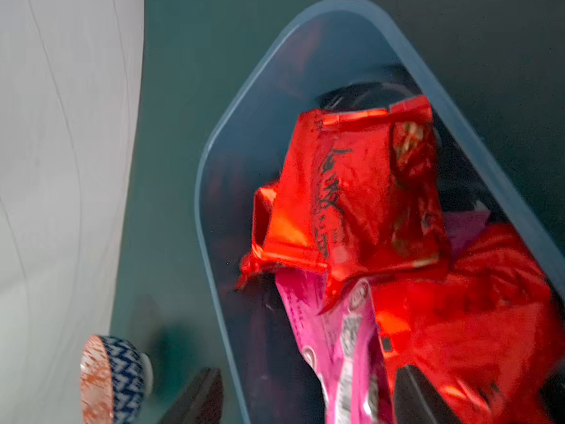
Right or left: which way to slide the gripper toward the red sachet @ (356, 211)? Right
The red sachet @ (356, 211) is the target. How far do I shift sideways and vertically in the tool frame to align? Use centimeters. 2.0 cm right and 3.2 cm up
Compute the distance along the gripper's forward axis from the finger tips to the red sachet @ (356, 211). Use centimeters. About 4.9 cm
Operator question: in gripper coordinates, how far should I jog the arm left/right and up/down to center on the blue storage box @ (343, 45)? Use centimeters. 2.3 cm right and 8.4 cm up
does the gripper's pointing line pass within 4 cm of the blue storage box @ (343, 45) No
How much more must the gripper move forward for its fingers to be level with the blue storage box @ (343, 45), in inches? About 5.2 in
